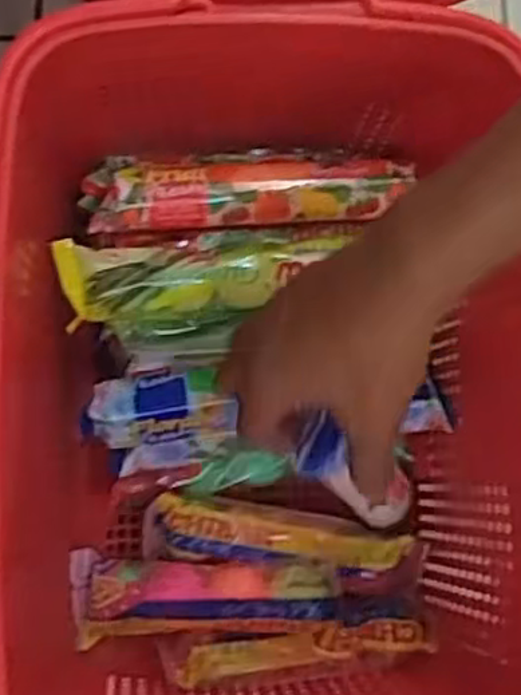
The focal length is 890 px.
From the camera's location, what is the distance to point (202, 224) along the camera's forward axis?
0.535m

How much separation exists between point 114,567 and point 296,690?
0.138 m

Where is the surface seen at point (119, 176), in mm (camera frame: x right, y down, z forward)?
(-84, -102, 518)

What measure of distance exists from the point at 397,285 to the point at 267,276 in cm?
16.8

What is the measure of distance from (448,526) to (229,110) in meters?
0.297

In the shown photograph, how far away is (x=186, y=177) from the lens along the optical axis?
527mm

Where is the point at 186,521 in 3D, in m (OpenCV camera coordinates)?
(-0.048, 0.111, 0.575)

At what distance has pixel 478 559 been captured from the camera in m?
0.547

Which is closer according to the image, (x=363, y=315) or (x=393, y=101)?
(x=363, y=315)

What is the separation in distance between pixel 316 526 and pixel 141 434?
13.6 cm

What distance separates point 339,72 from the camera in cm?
50.2

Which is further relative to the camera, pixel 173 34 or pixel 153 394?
pixel 153 394

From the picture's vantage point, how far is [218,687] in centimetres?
57.4

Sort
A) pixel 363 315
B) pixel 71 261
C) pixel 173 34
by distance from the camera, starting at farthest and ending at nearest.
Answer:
pixel 71 261, pixel 173 34, pixel 363 315

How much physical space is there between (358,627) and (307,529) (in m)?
0.067

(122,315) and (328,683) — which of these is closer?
(122,315)

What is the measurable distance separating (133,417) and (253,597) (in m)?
0.134

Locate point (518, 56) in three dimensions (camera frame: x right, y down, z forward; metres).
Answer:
(0.134, -0.152, 0.465)

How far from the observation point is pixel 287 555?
57.6cm

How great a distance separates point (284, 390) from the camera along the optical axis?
16.58 inches

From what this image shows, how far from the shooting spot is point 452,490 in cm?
58.3

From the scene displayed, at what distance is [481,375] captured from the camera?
527mm

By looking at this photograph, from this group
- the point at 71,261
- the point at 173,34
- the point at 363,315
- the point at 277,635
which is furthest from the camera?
the point at 277,635
